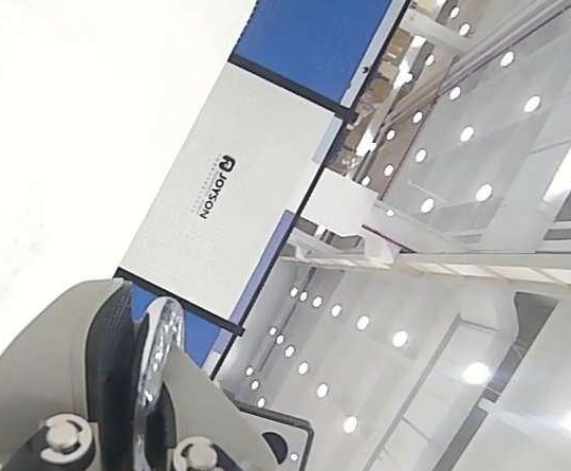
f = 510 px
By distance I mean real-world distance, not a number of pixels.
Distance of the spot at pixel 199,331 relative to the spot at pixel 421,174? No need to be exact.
About 11.3 metres.

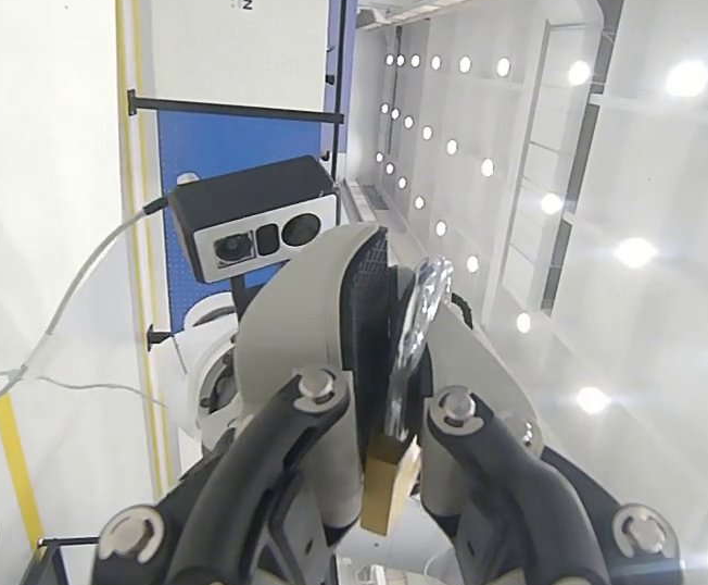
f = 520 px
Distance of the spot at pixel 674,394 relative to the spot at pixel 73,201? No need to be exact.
About 8.3 metres.

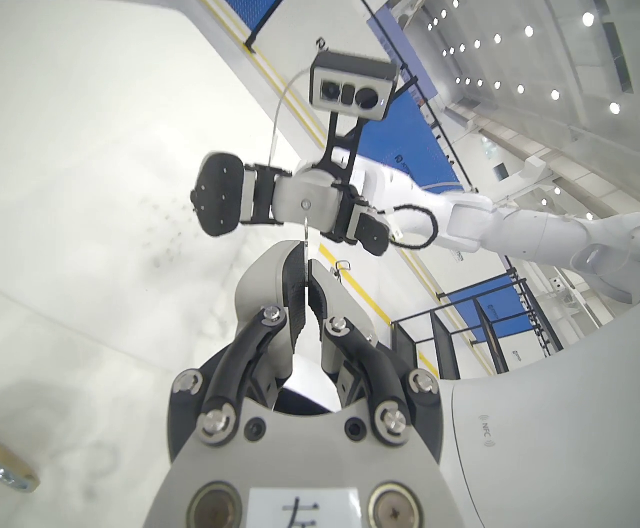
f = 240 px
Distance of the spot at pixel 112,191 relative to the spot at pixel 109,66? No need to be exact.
About 0.2 metres.

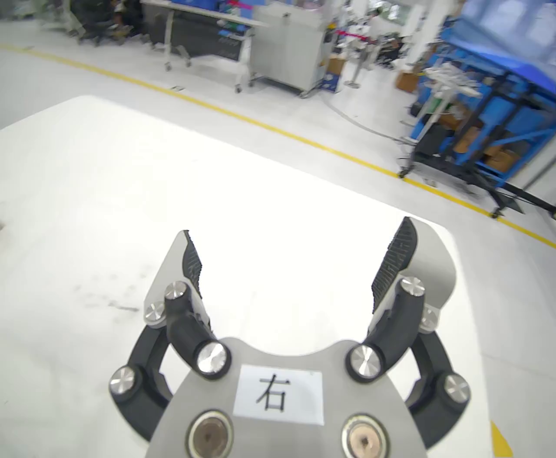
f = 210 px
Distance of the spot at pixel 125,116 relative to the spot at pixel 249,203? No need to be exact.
About 0.4 metres.

